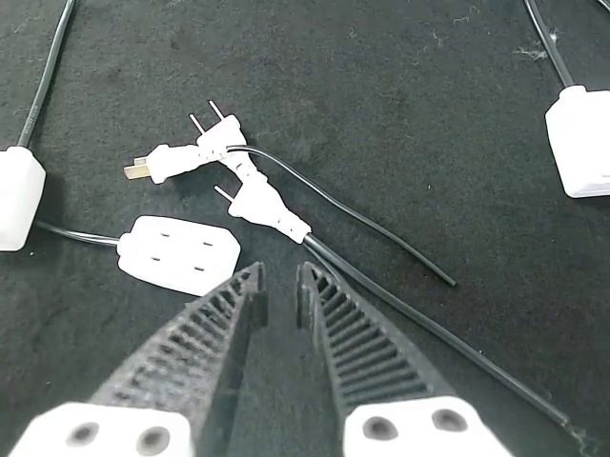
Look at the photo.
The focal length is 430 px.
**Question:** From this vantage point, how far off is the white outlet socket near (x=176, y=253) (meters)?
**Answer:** The depth of the white outlet socket near (x=176, y=253) is 0.195 m.

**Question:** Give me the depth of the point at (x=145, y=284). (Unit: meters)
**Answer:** The distance from the camera to the point at (x=145, y=284) is 0.211 m.

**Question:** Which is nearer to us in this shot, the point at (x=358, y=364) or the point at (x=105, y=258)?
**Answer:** Of the point at (x=358, y=364) and the point at (x=105, y=258), the lower depth value goes to the point at (x=358, y=364).

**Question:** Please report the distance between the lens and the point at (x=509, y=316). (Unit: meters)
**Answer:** The estimated depth of the point at (x=509, y=316) from the camera is 0.193 m.

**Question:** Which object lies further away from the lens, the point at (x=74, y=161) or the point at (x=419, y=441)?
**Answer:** Of the pair the point at (x=74, y=161) and the point at (x=419, y=441), the one farther out is the point at (x=74, y=161).

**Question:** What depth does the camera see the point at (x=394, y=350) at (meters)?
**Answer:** The camera is separated from the point at (x=394, y=350) by 0.096 m.

